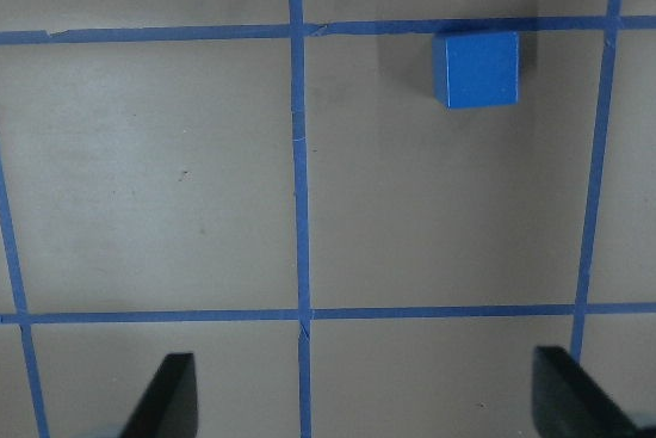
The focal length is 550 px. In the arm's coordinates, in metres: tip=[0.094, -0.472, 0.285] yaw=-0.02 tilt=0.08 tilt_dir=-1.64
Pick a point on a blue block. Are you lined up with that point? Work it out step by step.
Blue block: at (475, 63)
Where the gripper would land: (338, 167)
Gap right in the image ≈ 0.092 m
Gap up in the image ≈ 0.081 m
Image right, in the arm's axes = (cos(yaw), sin(yaw)) = (cos(-0.02), sin(-0.02)) = (1.000, -0.020)
Image up, in the arm's axes = (-sin(yaw), cos(yaw)) = (0.020, 1.000)
Move = gap right * image right + gap up * image up = 0.092 * (1.000, -0.020) + 0.081 * (0.020, 1.000) = (0.094, 0.079) m
Target = tip + move = (0.094, -0.472) + (0.094, 0.079) = (0.188, -0.393) m
Distance to move = sqrt(0.094^2 + 0.079^2) = 0.123 m
Lined up (within 0.02 m)? 0.123 >= 0.02, so no
